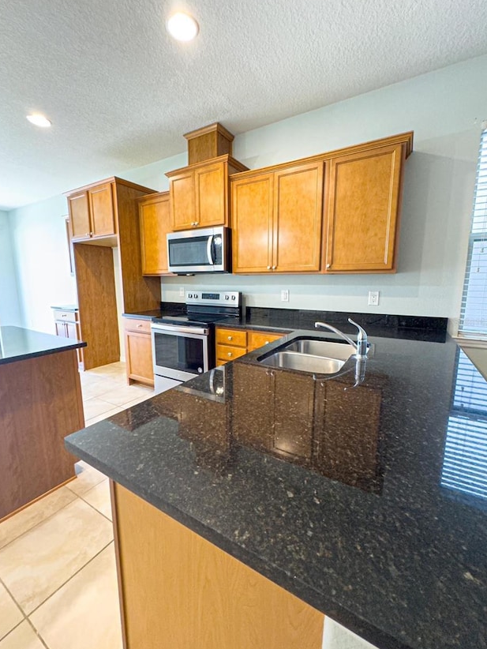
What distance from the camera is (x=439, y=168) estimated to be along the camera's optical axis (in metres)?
2.01

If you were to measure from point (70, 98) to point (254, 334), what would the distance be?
8.04 feet

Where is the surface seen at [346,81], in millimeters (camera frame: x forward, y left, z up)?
(2037, -772, 1831)

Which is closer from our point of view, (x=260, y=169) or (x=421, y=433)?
(x=421, y=433)

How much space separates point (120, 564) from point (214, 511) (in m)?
0.50

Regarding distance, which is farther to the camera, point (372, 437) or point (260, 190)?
point (260, 190)

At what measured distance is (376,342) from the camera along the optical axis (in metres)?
1.60

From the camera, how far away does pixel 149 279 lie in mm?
3547

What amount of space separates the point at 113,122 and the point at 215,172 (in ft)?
3.54

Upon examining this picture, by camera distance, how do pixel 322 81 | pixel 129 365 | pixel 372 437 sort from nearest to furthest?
1. pixel 372 437
2. pixel 322 81
3. pixel 129 365

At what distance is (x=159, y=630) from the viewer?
69 centimetres

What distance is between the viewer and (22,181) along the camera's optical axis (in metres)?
4.05

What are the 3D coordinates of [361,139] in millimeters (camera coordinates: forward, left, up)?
(2258, -977, 1543)

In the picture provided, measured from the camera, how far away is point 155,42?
167cm

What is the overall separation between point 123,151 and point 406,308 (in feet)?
11.3

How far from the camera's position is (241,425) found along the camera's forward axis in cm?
71

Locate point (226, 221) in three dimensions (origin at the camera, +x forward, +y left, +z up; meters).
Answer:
(2.57, 0.16, 0.98)

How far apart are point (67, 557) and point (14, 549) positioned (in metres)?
0.29

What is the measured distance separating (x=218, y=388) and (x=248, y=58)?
2.17 metres

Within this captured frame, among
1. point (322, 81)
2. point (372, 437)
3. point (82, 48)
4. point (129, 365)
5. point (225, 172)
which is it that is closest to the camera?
point (372, 437)

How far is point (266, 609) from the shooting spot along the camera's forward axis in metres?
0.51

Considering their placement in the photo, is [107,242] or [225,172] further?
[107,242]

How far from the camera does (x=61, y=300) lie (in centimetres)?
500
